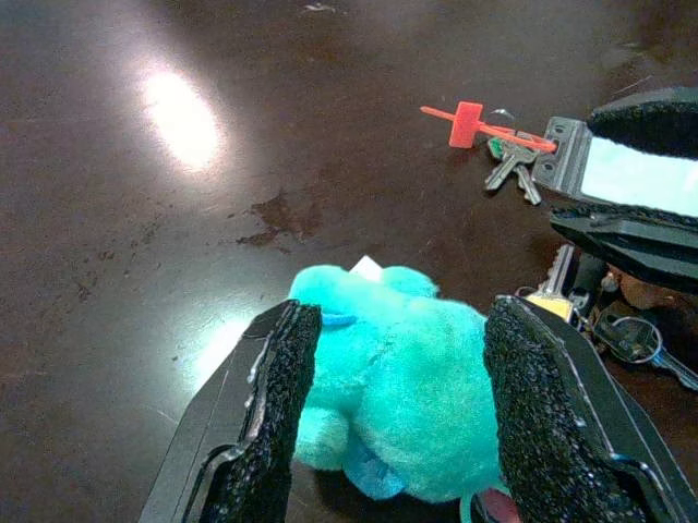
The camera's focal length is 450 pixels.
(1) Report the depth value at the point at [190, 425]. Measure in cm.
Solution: 6.9 cm
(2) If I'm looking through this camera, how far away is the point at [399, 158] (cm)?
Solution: 24.4 cm
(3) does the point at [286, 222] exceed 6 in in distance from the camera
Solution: yes
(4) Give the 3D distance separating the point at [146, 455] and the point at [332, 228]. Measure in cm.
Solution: 12.2 cm
